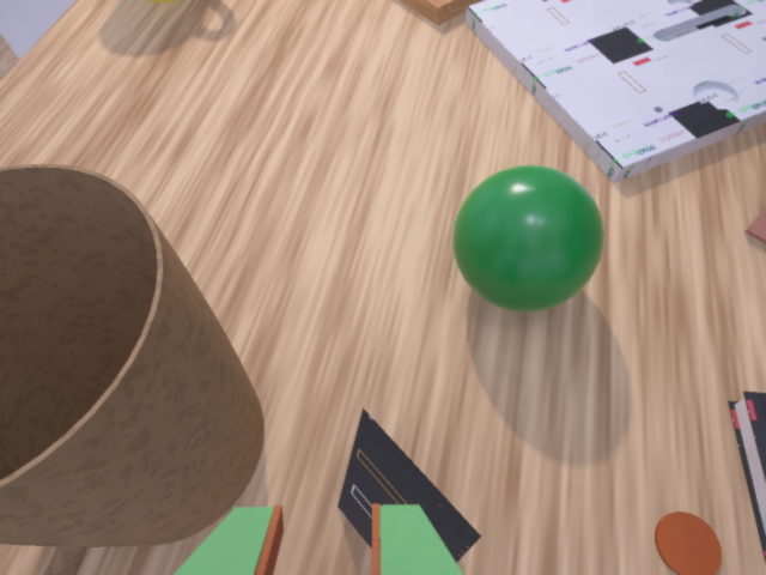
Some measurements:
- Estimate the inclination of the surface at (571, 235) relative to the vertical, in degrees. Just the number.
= 53
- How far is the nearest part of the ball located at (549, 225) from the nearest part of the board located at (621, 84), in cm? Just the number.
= 5.9
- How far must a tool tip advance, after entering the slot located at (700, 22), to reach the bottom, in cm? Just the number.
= 0.7
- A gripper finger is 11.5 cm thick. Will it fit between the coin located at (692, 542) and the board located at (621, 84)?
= yes
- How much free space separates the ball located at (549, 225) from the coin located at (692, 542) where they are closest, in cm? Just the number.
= 9.2
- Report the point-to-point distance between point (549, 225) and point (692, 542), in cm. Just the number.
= 13.3
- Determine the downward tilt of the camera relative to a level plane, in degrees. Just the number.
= 59
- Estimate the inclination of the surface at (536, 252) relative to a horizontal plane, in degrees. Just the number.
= 47
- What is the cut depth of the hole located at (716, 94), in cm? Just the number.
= 0.3
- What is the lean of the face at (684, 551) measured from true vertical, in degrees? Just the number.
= 90
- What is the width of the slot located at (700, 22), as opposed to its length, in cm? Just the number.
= 1.2
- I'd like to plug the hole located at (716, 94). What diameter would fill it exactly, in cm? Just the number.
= 2.6
